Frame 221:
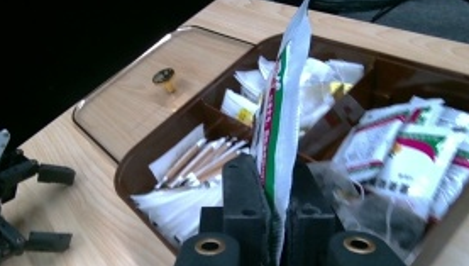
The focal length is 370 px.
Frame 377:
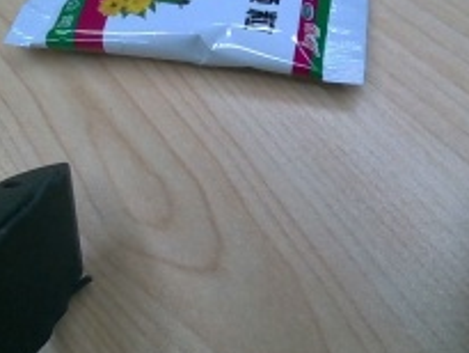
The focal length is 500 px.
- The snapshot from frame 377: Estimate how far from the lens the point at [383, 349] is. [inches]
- That's 3.6 inches.
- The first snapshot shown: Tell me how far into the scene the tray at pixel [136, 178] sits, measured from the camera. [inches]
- About 13.7 inches.
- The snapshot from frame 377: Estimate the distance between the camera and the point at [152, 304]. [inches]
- That's 3.8 inches.
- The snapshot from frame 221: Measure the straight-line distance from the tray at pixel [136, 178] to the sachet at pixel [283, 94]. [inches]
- I'd say 11.3 inches.
